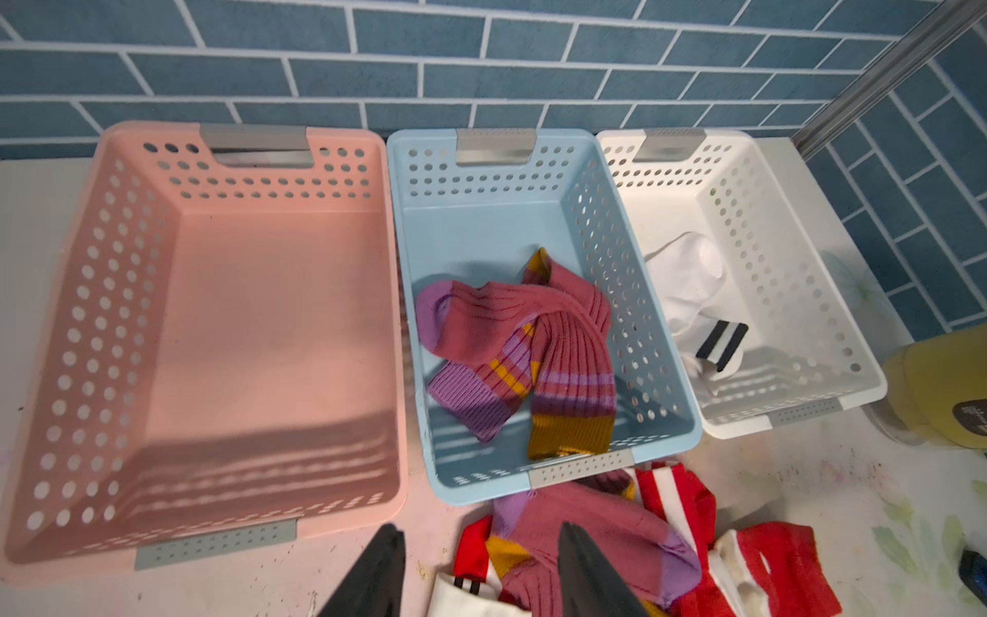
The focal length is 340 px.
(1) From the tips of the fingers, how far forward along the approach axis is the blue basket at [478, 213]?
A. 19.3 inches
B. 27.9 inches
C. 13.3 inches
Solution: C
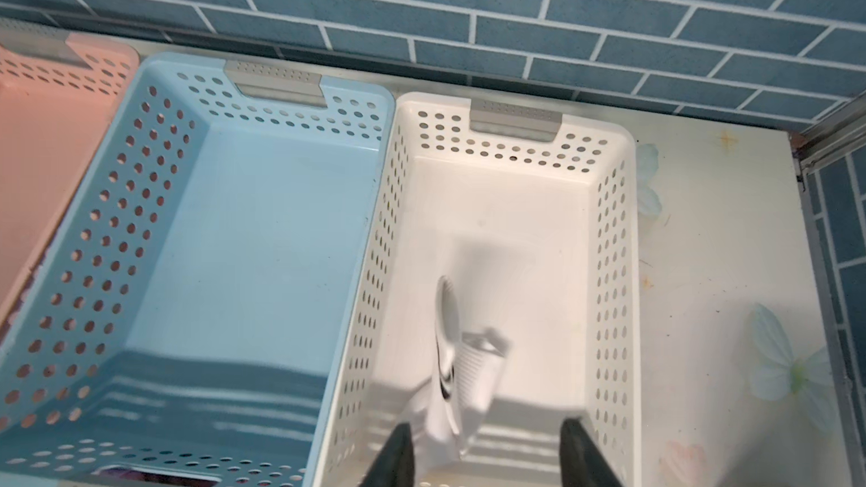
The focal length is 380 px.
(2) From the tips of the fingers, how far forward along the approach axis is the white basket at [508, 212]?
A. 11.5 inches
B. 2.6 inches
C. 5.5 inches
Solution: A
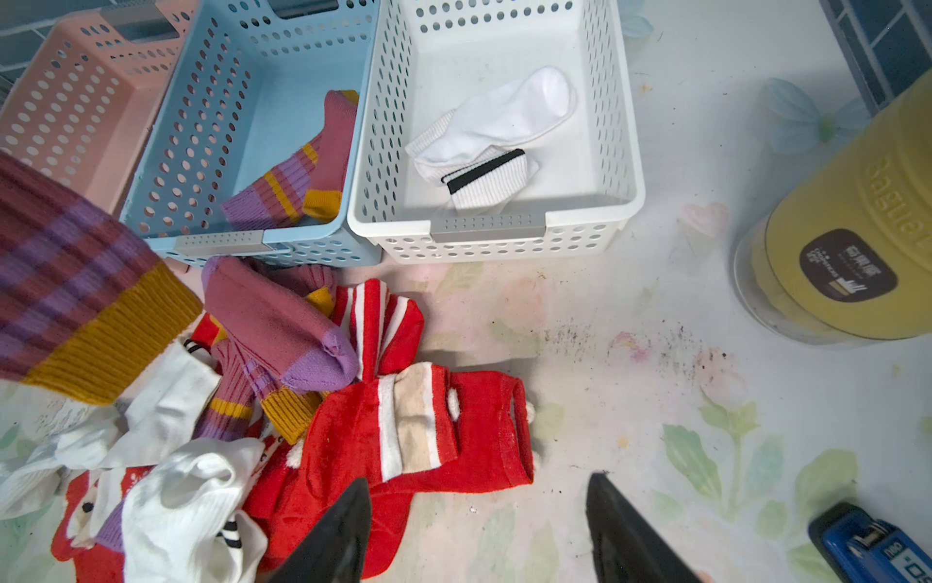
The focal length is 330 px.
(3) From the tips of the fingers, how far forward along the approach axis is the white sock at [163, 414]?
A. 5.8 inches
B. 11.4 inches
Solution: A
